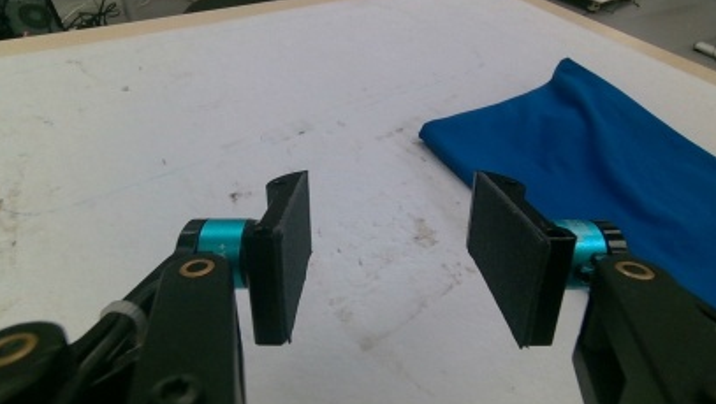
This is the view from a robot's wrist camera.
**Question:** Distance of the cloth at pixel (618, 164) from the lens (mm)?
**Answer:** The camera is 282 mm from the cloth at pixel (618, 164).

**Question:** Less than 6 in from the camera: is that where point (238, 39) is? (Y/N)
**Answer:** N.

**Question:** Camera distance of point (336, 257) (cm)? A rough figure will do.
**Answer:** 21 cm.

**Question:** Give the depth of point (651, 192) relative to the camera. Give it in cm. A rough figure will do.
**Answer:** Maybe 27 cm.

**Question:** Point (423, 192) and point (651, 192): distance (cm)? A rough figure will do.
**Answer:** Straight line: 16 cm.

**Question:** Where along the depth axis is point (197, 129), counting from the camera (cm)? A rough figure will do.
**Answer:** Maybe 27 cm.

